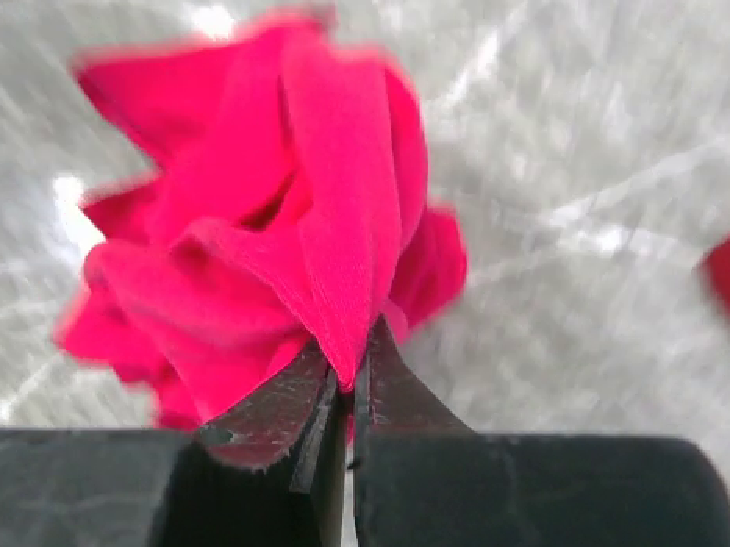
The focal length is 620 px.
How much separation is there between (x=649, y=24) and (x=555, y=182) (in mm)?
132

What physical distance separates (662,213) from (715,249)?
0.039 meters

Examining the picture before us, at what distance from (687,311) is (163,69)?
362mm

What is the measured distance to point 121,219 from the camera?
1.255 ft

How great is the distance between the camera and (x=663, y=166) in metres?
0.399

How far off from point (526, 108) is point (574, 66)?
0.149 feet

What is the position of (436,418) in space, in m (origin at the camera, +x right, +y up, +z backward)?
(0.010, -0.019, -0.083)

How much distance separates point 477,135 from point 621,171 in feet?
0.321

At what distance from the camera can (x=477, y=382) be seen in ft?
1.273

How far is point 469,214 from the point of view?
0.398 meters

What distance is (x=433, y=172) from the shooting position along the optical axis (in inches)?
15.79

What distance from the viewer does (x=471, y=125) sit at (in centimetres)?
40.4

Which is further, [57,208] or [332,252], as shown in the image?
[57,208]

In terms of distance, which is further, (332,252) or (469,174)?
(469,174)

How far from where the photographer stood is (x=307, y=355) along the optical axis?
112 millimetres

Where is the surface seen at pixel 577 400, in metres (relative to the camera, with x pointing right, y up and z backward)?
(0.134, -0.080, -0.386)

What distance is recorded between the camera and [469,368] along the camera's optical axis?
0.389 m

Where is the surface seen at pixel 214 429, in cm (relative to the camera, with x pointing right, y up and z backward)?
(-1.9, -2.0, -7.9)

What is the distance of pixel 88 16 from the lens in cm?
41.4

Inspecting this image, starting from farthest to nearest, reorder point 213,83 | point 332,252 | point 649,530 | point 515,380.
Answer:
point 515,380, point 213,83, point 332,252, point 649,530

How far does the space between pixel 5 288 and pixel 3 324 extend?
23 mm

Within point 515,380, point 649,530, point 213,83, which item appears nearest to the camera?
point 649,530

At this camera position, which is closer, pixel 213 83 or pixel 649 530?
pixel 649 530
